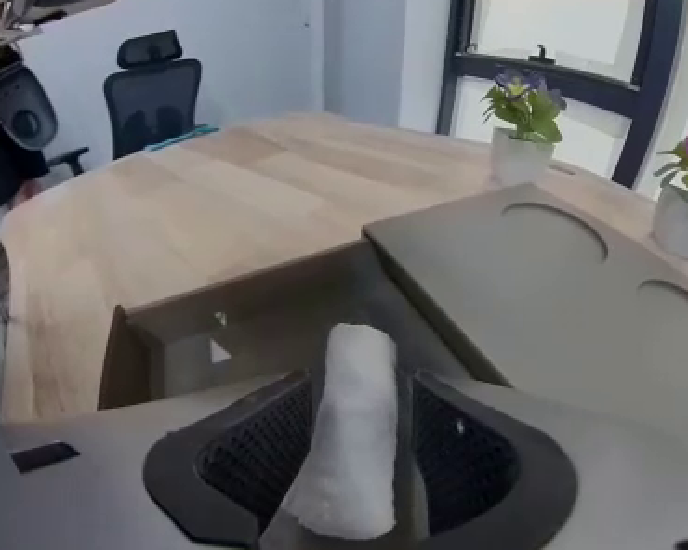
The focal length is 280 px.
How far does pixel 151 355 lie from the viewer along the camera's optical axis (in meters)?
0.153

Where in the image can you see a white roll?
[350,430]

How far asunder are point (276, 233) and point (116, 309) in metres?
0.152

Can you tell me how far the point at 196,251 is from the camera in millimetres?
238

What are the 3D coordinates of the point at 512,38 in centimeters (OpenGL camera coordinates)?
(69.8, 95.9, -79.5)

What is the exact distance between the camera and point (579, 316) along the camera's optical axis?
0.375 feet

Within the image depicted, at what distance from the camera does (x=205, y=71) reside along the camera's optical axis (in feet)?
4.501

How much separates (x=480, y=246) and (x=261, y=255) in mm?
170

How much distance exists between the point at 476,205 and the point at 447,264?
8.0 cm

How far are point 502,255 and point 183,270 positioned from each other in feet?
0.781

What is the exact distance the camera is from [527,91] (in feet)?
0.787

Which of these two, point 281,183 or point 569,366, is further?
point 281,183

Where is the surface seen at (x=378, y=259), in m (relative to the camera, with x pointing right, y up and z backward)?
(0.023, 0.010, -0.183)

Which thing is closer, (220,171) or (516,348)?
(516,348)

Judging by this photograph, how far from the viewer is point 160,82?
1.012m

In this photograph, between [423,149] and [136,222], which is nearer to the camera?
[136,222]

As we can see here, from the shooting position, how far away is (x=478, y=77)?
0.998 meters

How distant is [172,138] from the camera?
3.867 feet
